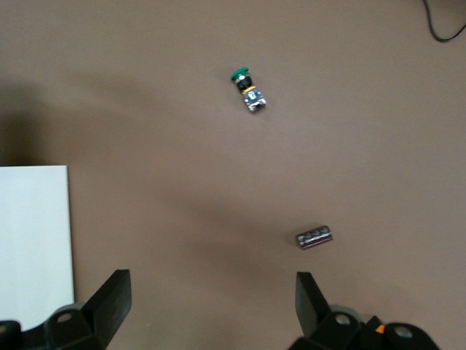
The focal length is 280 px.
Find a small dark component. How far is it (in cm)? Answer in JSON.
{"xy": [317, 236], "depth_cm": 53.1}
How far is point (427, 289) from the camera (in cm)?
54.2
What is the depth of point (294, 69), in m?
0.53
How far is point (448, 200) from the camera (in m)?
0.53
